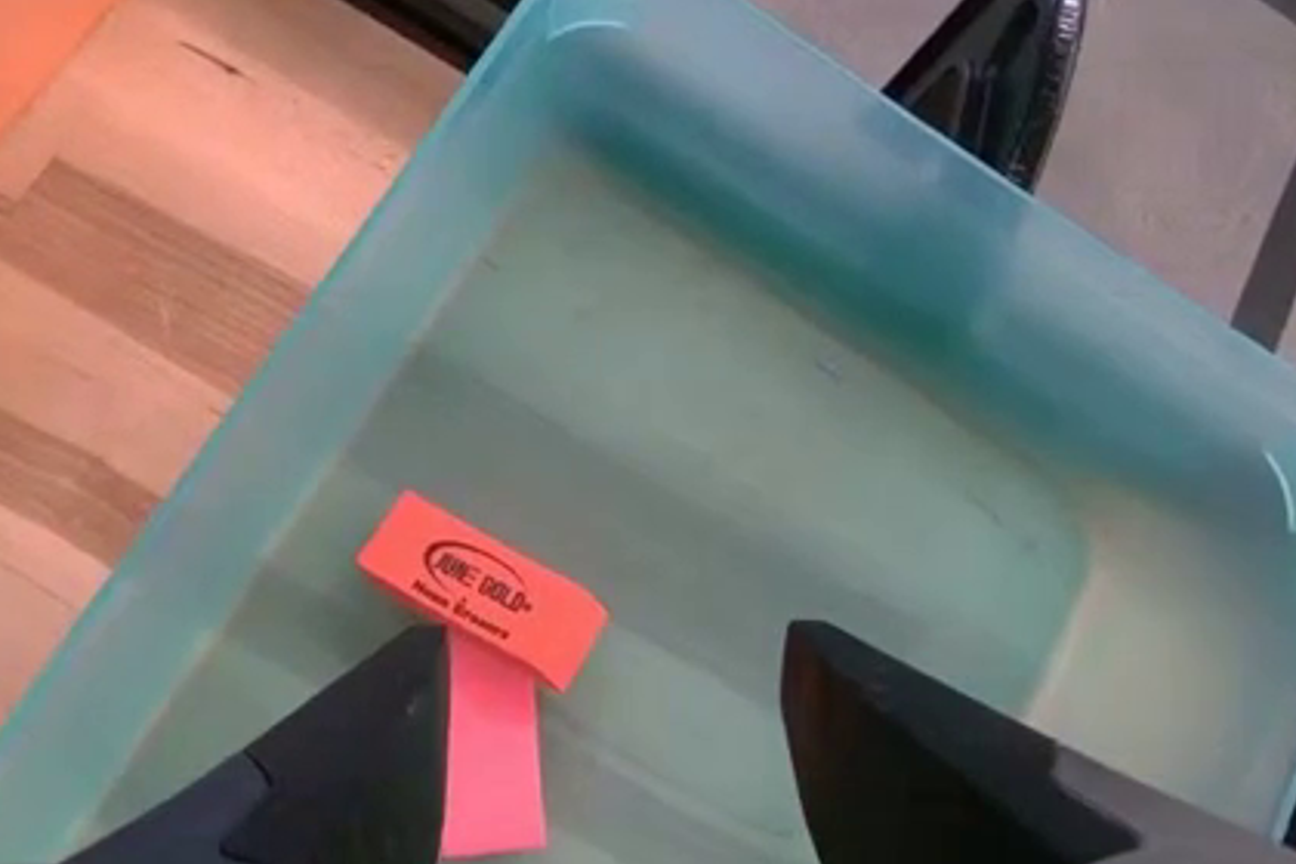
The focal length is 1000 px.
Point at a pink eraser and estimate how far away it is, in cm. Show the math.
Position in the image: (492, 686)
Endpoints: (493, 646), (493, 853)
Size in pixels = 853 − 646 = 207 px
Actual size ≈ 4.1 cm
Depth = focal length × actual size ÷ size in pixels = 1000 × 4.1 ÷ 207 = 19.8 cm
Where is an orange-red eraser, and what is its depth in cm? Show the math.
Position in the image: (442, 566)
Endpoints: (381, 528), (589, 649)
Size in pixels = √((589 − 381)² + (649 − 528)²) = 241 px
Actual size ≈ 5.0 cm
Depth = focal length × actual size ÷ size in pixels = 1000 × 5.0 ÷ 241 = 20.7 cm
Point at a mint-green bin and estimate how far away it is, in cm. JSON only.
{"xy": [705, 331], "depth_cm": 23.7}
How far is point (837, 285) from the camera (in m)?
0.235
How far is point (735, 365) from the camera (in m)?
0.237
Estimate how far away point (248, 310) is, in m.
0.223
